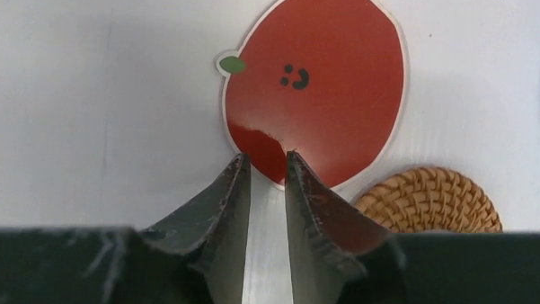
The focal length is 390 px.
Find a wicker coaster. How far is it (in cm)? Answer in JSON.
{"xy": [429, 198], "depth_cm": 17.4}
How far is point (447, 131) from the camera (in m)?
0.181
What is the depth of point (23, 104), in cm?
12.6
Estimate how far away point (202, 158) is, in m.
0.147
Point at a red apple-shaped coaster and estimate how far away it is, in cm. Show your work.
Pixel: (313, 92)
Endpoints: (256, 23), (381, 153)
Span in pixels = sqrt((381 - 256)^2 + (153 - 23)^2) = 180 px
Real span: about 7.7 cm
Distance from the camera = focal length * real span / span in pixels = 390 * 7.7 / 180 = 16.7 cm
